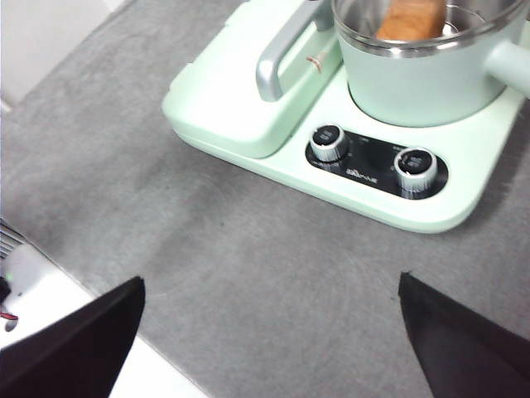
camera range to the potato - 12.1 inches
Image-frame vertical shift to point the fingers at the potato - Up
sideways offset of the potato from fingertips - Right 4.5 inches
